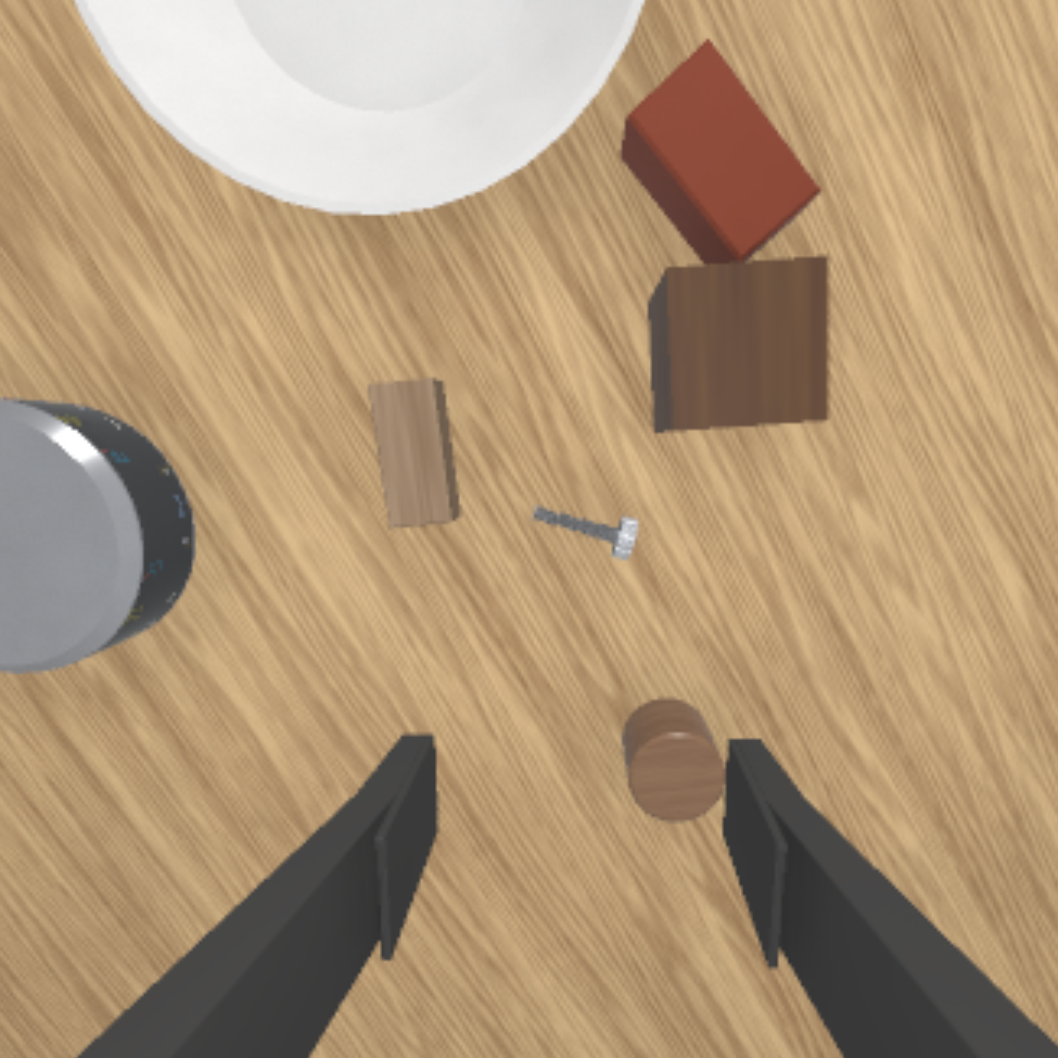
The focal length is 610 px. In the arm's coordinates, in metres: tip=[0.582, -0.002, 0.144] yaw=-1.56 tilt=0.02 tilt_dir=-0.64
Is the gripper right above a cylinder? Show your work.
Cylinder: pixel (672, 760)
Where the gripper would land: (578, 634)
Error right in the picture ≈ 0.031 m
Error up in the picture ≈ -0.033 m
Picture right, in the arm's axes = (cos(yaw), sin(yaw)) = (cos(-1.56), sin(-1.56)) = (0.011, -1.000)
Picture up, in the arm's axes = (-sin(yaw), cos(yaw)) = (1.000, 0.011)
Move = error right × picture right + error up × picture up = 0.031 × (0.011, -1.000) + (-0.033) × (1.000, 0.011) = (-0.033, -0.031) m
New position = tip + move = (0.582, -0.002) + (-0.033, -0.031) = (0.549, -0.033) m
Distance to move = √((-0.033)² + (-0.031)²) = 0.045 m
Lined up (within 0.02 m)? 0.045 ≥ 0.02, so no
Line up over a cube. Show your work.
Cube: pixel (740, 343)
Where the gripper would land: (578, 634)
Error right in the picture ≈ 0.042 m
Error up in the picture ≈ 0.096 m
Picture right, in the arm's axes = (cos(yaw), sin(yaw)) = (cos(-1.56), sin(-1.56)) = (0.011, -1.000)
Picture up, in the arm's axes = (-sin(yaw), cos(yaw)) = (1.000, 0.011)
Move = error right × picture right + error up × picture up = 0.042 × (0.011, -1.000) + 0.096 × (1.000, 0.011) = (0.096, -0.041) m
New position = tip + move = (0.582, -0.002) + (0.096, -0.041) = (0.678, -0.043) m
Distance to move = √(0.096² + (-0.041)²) = 0.104 m
Lined up before moving (within 0.02 m)? 0.104 ≥ 0.02, so no
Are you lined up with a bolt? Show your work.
Bolt: pixel (597, 529)
Where the gripper would land: (578, 634)
Error right in the picture ≈ 0.006 m
Error up in the picture ≈ 0.040 m
Picture right, in the arm's axes = (cos(yaw), sin(yaw)) = (cos(-1.56), sin(-1.56)) = (0.011, -1.000)
Picture up, in the arm's axes = (-sin(yaw), cos(yaw)) = (1.000, 0.011)
Move = error right × picture right + error up × picture up = 0.006 × (0.011, -1.000) + 0.040 × (1.000, 0.011) = (0.040, -0.006) m
New position = tip + move = (0.582, -0.002) + (0.040, -0.006) = (0.622, -0.008) m
Distance to move = √(0.040² + (-0.006)²) = 0.040 m
Lined up (within 0.02 m)? 0.040 ≥ 0.02, so no
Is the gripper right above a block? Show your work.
Block: pixel (415, 450)
Where the gripper would land: (578, 634)
Error right in the picture ≈ -0.052 m
Error up in the picture ≈ 0.066 m
Picture right, in the arm's axes = (cos(yaw), sin(yaw)) = (cos(-1.56), sin(-1.56)) = (0.011, -1.000)
Picture up, in the arm's axes = (-sin(yaw), cos(yaw)) = (1.000, 0.011)
Move = error right × picture right + error up × picture up = -0.052 × (0.011, -1.000) + 0.066 × (1.000, 0.011) = (0.065, 0.053) m
New position = tip + move = (0.582, -0.002) + (0.065, 0.053) = (0.647, 0.051) m
Distance to move = √(0.065² + 0.053²) = 0.084 m
Lined up (within 0.02 m)? 0.084 ≥ 0.02, so no
